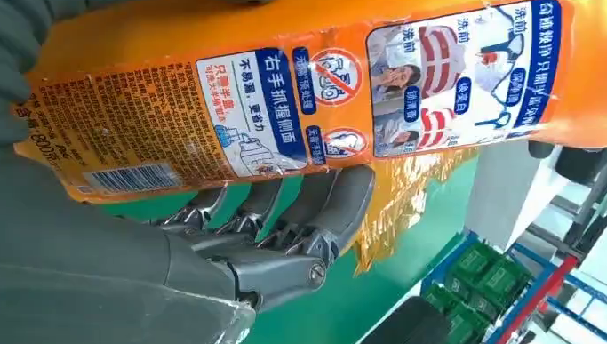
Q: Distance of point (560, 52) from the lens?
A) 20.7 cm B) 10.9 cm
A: B) 10.9 cm
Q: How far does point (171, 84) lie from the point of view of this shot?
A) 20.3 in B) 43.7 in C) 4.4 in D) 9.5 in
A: C) 4.4 in
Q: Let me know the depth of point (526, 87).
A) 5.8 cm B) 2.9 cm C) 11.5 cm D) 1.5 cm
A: C) 11.5 cm
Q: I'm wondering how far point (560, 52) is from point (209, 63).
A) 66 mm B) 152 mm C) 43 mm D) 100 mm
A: D) 100 mm
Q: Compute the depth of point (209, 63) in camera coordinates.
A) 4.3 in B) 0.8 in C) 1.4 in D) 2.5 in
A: A) 4.3 in
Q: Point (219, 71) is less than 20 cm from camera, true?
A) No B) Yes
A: B) Yes
